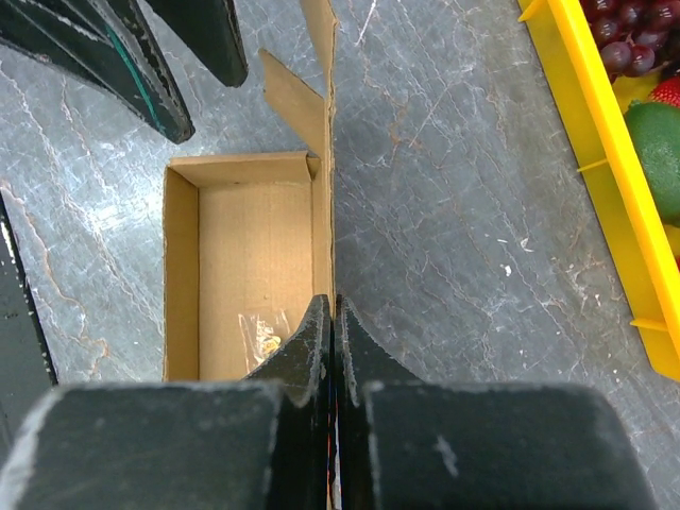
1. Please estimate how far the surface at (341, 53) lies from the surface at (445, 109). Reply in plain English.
Going straight from the surface at (341, 53) to the surface at (445, 109) covers 9.2cm.
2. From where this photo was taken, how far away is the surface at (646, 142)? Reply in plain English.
The picture puts the surface at (646, 142) at a depth of 27.3cm.
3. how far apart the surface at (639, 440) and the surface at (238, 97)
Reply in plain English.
The real-world distance between the surface at (639, 440) and the surface at (238, 97) is approximately 41.2cm.
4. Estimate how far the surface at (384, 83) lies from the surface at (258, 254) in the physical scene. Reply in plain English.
The distance of the surface at (258, 254) from the surface at (384, 83) is about 16.3cm.
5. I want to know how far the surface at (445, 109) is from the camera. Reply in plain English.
Seen from the camera, the surface at (445, 109) lies at a depth of 32.3cm.
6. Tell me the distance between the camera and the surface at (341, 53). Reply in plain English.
Seen from the camera, the surface at (341, 53) lies at a depth of 32.0cm.
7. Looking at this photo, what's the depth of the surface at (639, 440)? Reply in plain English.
The surface at (639, 440) sits 32.4cm from the camera.
